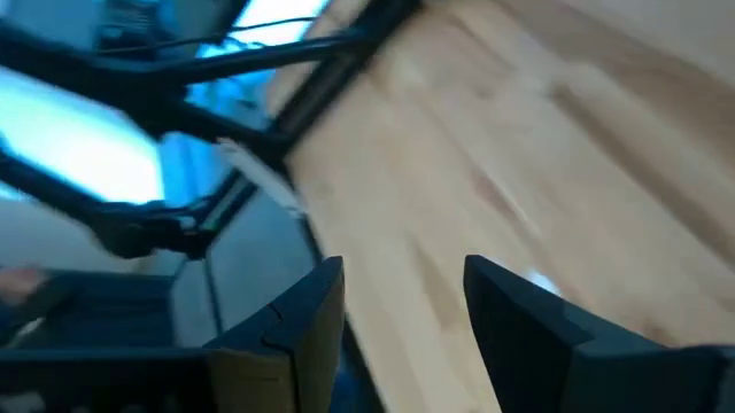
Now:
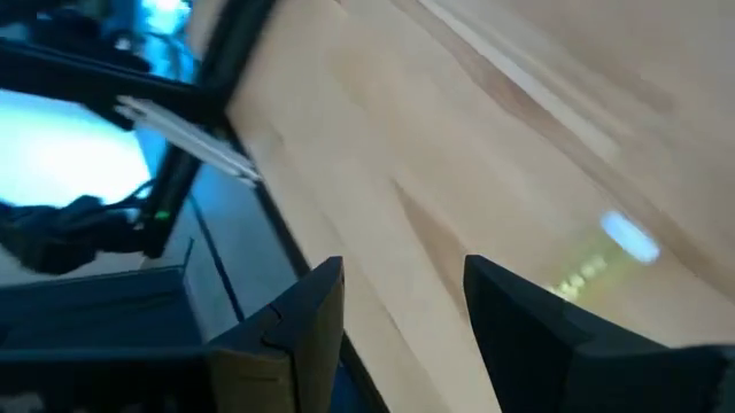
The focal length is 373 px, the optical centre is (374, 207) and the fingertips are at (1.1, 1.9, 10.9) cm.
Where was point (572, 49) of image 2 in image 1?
[523, 169]
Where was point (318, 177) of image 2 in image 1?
[354, 220]
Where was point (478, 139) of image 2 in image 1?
[466, 212]
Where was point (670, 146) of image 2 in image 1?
[568, 235]
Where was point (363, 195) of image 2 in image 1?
[386, 239]
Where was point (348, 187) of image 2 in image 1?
[376, 231]
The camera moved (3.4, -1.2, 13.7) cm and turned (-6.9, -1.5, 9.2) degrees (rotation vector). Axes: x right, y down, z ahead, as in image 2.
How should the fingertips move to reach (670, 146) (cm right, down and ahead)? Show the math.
Same point in image 1: (568, 235)
Lens distortion: small
Corrected for the turn = (568, 235) rotated by (6.9, 1.5, -9.2) degrees = (580, 158)
Parallax in x = 580 - 670 = -90 px
Pixels from centre = 580 - 374 = 206 px
Depth = (focal length × move right - pixels from centre × move ahead) / parallax = (373 × 3.4 - 206 × 13.7) / (-90) = (1268.2 - 2822.2) / (-90) = -1554 / (-90) = 17.3 cm
Right of the camera ≈ 13.9 cm
Down from the camera ≈ -2.9 cm
From the fingertips = (right, down, depth) - fingertips = (13.9, -2.9, 17.3) - (1.1, 1.9, 10.9) = (12.8, -4.8, 6.4) cm
Is that point where the fingertips would close? no
